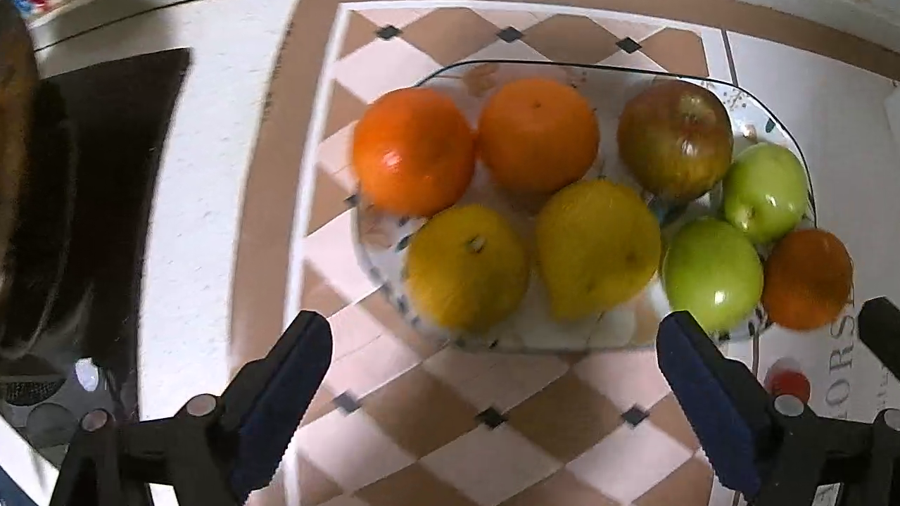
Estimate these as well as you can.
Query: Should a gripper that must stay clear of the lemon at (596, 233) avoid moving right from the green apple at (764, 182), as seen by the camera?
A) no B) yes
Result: A
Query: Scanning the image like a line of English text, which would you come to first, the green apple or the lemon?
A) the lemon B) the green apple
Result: A
